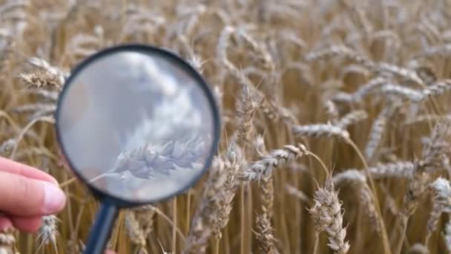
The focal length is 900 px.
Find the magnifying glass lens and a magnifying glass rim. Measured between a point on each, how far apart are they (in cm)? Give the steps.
Magnifying glass lens: pixel (136, 125), depth: about 43.3 cm
Magnifying glass rim: pixel (149, 53), depth: about 42.2 cm
Difference in the image plane: about 3.4 cm
Depth difference = 43.3 - 42.2 = 1.1 cm
Total distance = sqrt(difference in the image plane^2 + depth difference^2) = sqrt(3.4^2 + 1.1^2) = 3.6 cm
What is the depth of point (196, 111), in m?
0.428
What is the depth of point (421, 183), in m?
0.492
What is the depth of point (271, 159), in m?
0.492
